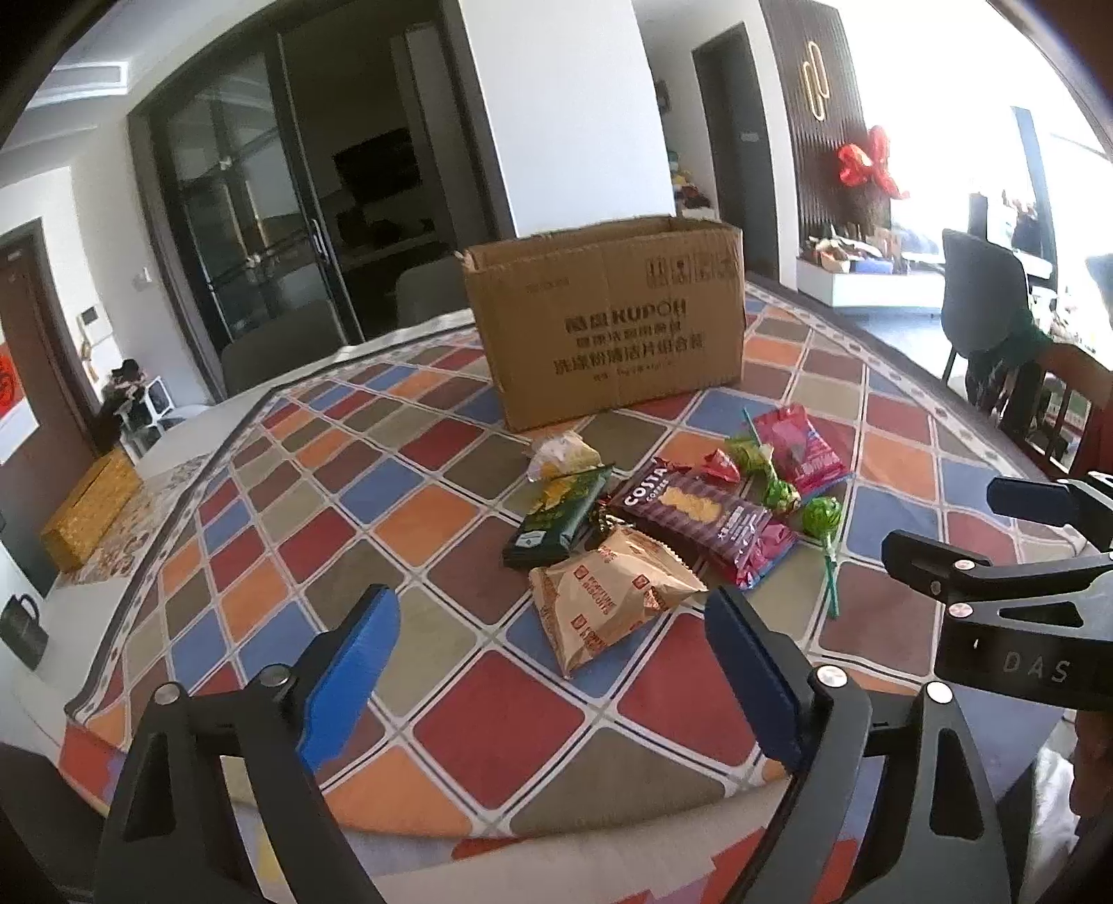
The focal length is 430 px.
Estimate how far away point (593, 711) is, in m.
0.179
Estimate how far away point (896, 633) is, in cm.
15.6
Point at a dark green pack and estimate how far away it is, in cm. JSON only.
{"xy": [557, 519], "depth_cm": 25.1}
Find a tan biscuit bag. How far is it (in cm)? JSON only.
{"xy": [609, 602], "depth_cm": 19.3}
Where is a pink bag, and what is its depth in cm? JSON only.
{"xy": [801, 446], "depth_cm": 25.5}
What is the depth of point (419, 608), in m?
0.248
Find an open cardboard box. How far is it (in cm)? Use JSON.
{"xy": [604, 317], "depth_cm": 32.1}
